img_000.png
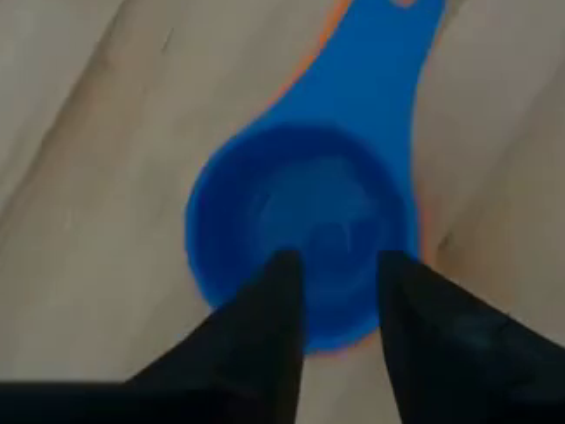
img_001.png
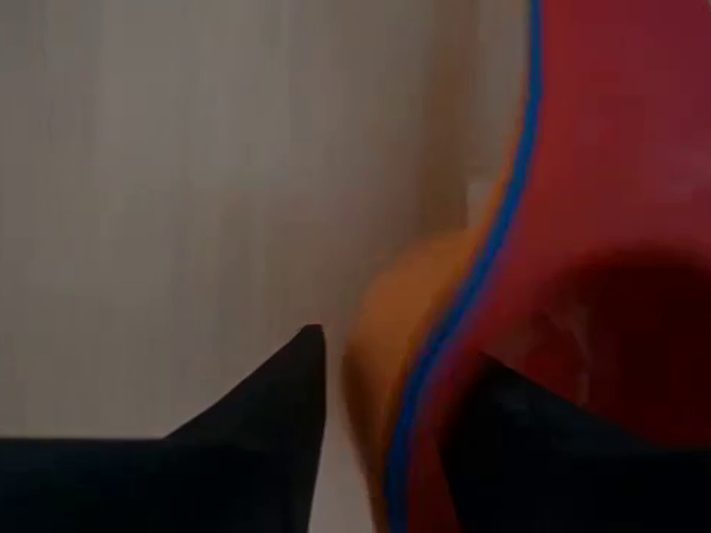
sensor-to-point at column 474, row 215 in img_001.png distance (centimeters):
12.4
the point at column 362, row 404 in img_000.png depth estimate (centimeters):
22.8
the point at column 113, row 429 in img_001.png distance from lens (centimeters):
10.4
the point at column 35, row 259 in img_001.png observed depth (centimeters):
10.0
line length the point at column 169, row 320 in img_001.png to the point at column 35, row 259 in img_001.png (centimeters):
3.1
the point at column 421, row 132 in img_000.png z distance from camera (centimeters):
22.2
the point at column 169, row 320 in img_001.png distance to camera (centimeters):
10.7
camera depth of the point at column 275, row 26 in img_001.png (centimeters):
11.1
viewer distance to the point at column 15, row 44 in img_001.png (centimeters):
9.8
